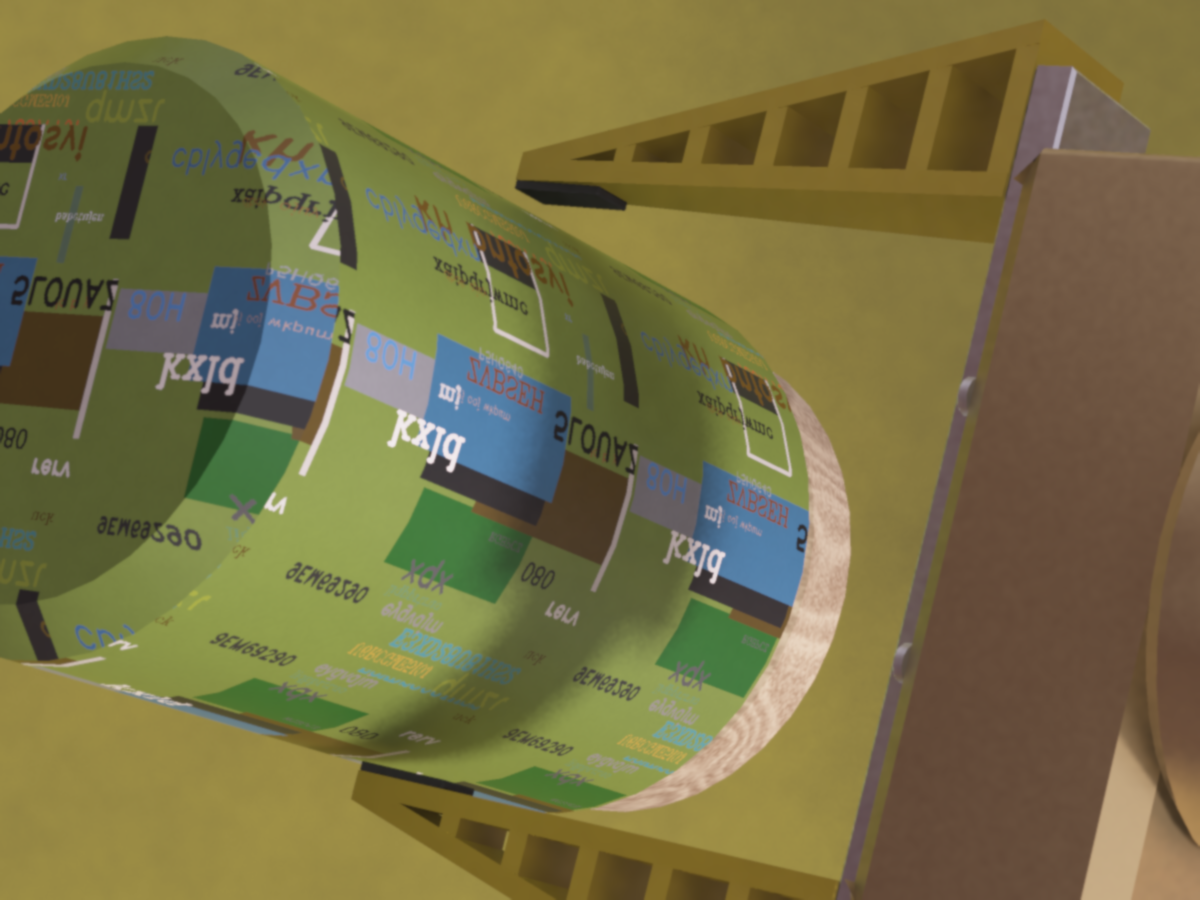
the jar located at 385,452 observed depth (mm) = 391
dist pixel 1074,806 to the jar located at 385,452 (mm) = 99
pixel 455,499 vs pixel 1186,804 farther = pixel 455,499
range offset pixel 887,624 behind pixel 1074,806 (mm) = 1296
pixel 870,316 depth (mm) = 1701
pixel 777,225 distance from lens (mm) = 1717
